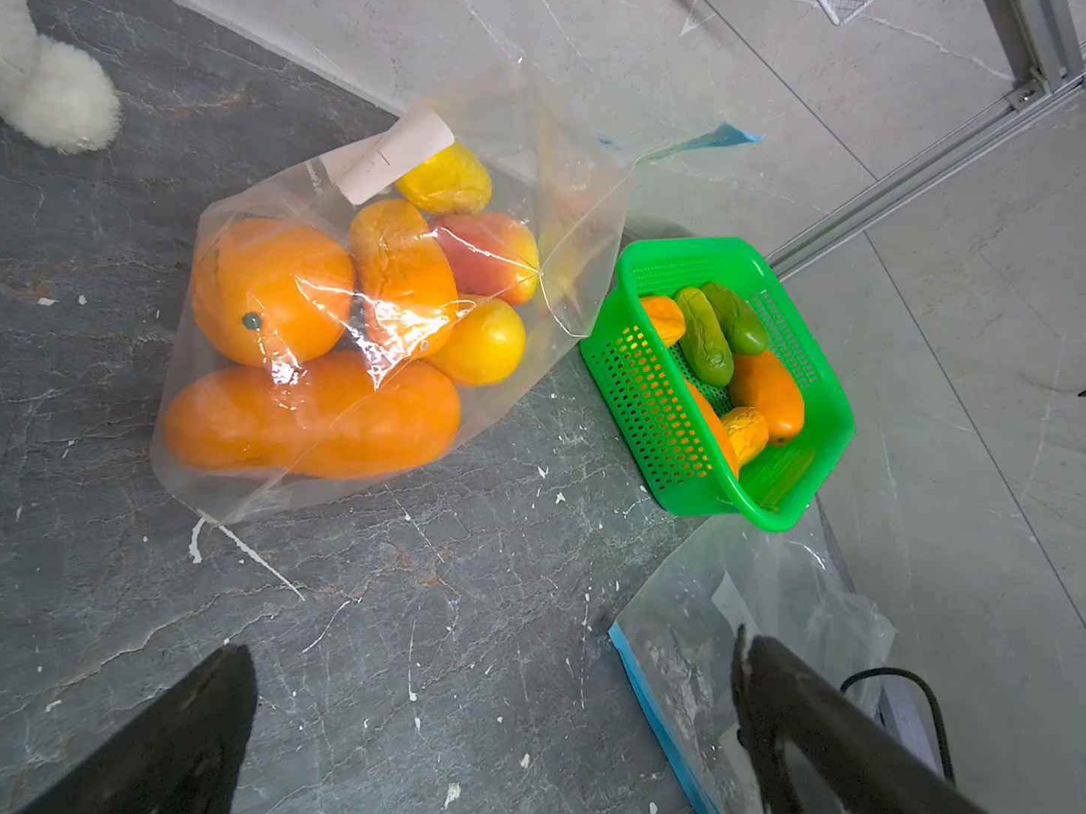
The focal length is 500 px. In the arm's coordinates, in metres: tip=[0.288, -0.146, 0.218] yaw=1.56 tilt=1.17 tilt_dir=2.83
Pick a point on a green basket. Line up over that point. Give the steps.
Green basket: at (633, 366)
Going straight down, the gripper lands at: (245, 729)
Error right in the picture ≈ 0.243 m
Error up in the picture ≈ 0.259 m
Picture right, in the arm's axes = (cos(yaw), sin(yaw)) = (cos(1.56), sin(1.56)) = (0.011, 1.000)
Picture up, in the arm's axes = (-sin(yaw), cos(yaw)) = (-1.000, 0.011)
Move = error right × picture right + error up × picture up = 0.243 × (0.011, 1.000) + 0.259 × (-1.000, 0.011) = (-0.256, 0.246) m
Target = tip + move = (0.288, -0.146) + (-0.256, 0.246) = (0.032, 0.100) m
Length of the move = √((-0.256)² + 0.246²) = 0.355 m
Lined up already (within 0.02 m)? 0.355 ≥ 0.02, so no
